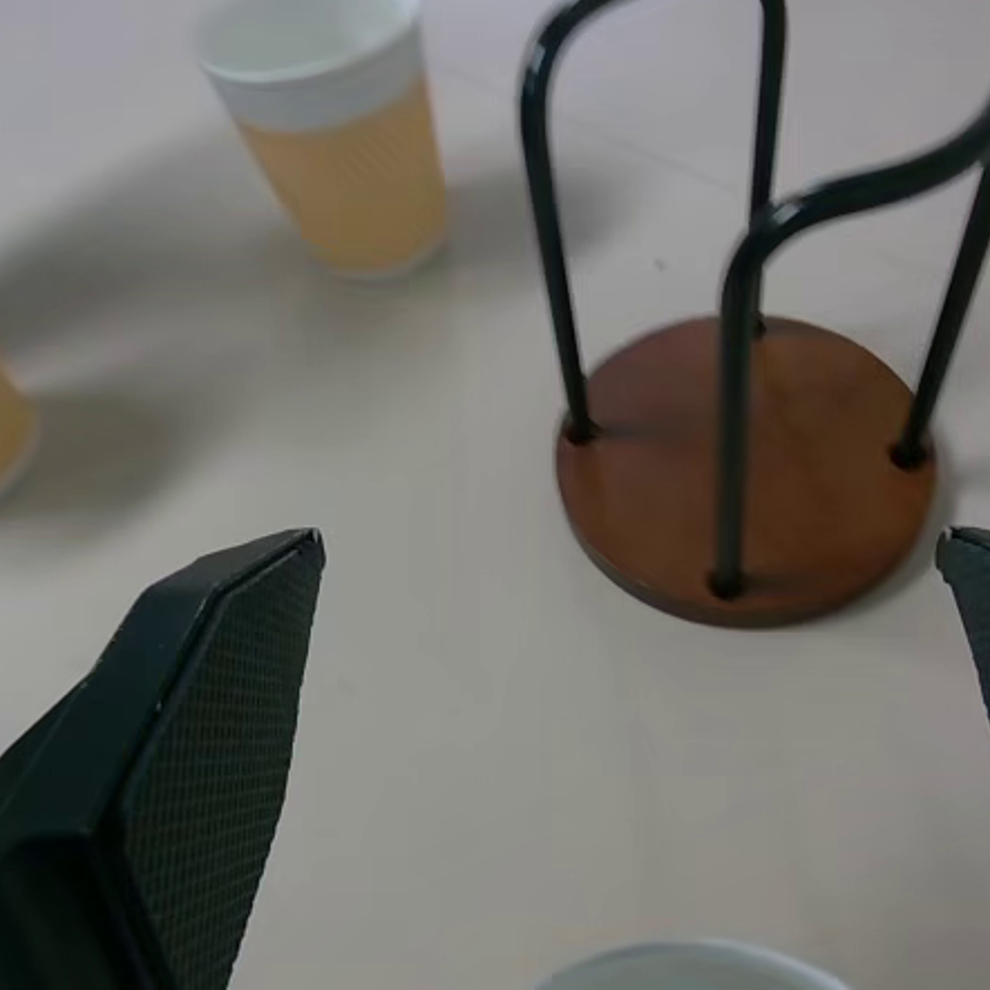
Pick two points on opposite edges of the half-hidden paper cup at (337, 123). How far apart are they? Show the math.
Actual size ~ 5.9 cm
Edges: (245, 136), (429, 112)
Apparent size = sqrt((429 - 245)**2 + (136 - 112)**2) = 186 px
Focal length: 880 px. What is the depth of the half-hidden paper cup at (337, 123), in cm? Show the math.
Depth = focal length * actual size / apparent size = 880 * 5.9 / 186 = 27.9 cm
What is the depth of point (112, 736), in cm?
6.1
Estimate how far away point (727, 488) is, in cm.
18.8
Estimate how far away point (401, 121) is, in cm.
27.8
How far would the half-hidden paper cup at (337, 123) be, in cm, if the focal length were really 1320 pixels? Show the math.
Depth = focal length * actual size / apparent size = 1320 * 5.9 / 186 = 41.9 cm
